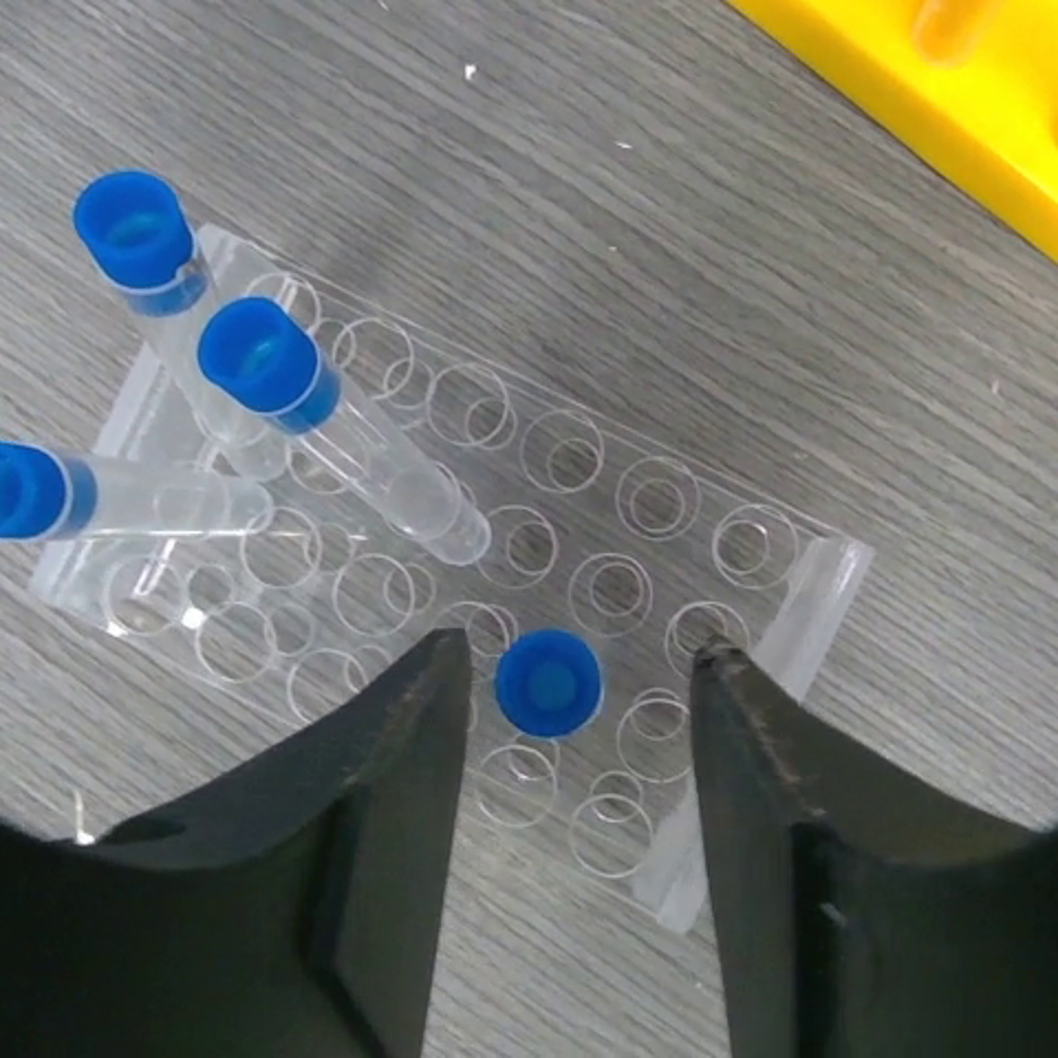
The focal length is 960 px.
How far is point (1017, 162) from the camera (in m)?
0.183
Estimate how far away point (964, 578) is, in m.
0.197
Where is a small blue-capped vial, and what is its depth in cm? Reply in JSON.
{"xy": [547, 684], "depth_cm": 11.3}
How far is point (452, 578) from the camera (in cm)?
19.9
